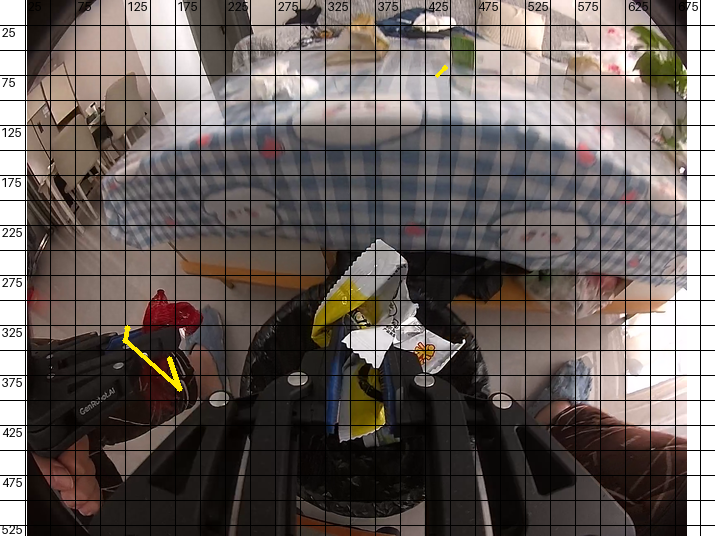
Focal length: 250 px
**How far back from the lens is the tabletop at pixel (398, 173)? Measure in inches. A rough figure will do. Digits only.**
8

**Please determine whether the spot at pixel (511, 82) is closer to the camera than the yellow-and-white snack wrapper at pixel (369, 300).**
No

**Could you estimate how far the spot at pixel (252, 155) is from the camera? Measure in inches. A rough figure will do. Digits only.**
8

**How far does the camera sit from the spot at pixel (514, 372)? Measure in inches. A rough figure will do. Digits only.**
18

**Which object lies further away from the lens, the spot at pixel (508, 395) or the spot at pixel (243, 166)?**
spot at pixel (243, 166)

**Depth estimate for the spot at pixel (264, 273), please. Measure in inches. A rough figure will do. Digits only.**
18

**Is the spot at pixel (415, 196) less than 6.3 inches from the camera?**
No

